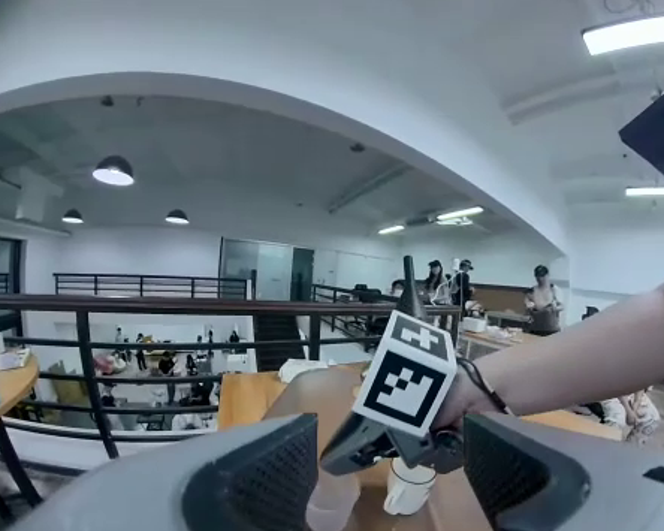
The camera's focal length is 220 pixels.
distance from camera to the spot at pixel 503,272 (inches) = 172.5
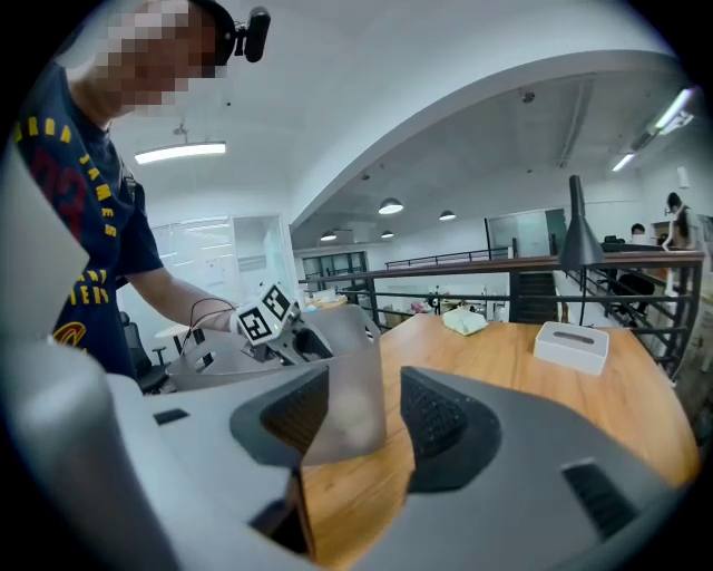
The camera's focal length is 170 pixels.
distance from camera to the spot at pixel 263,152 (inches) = 93.4
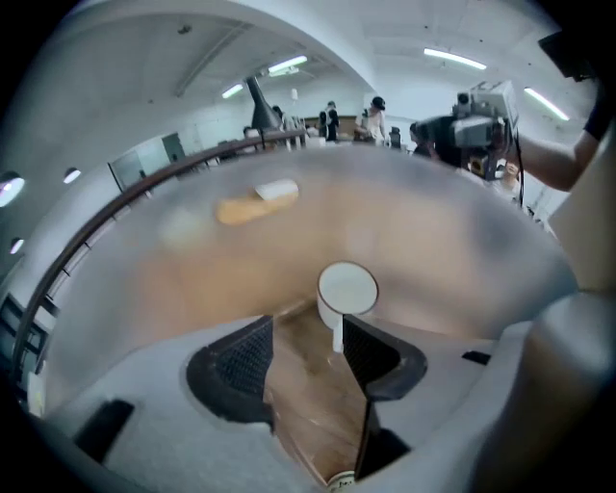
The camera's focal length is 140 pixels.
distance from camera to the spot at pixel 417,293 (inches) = 9.9
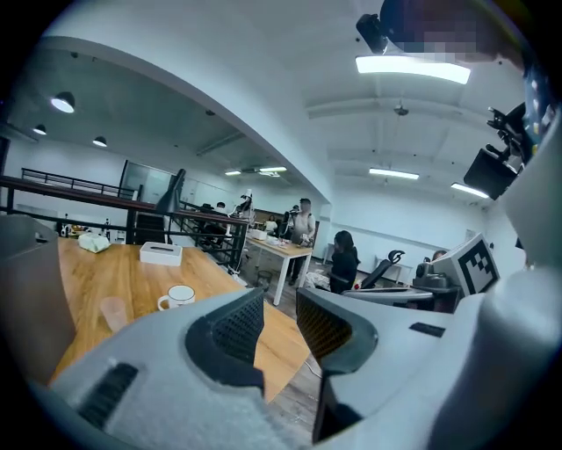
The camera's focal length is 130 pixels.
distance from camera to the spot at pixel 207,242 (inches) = 108.1
